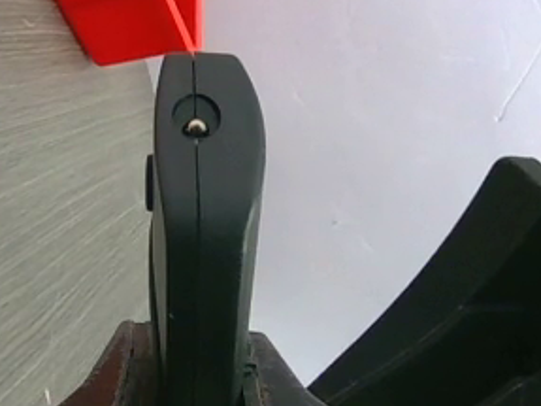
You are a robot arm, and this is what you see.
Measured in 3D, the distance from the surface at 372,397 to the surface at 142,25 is 37.7 centimeters.
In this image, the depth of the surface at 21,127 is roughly 40.9 centimeters.
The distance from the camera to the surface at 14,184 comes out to 38.5 centimeters.
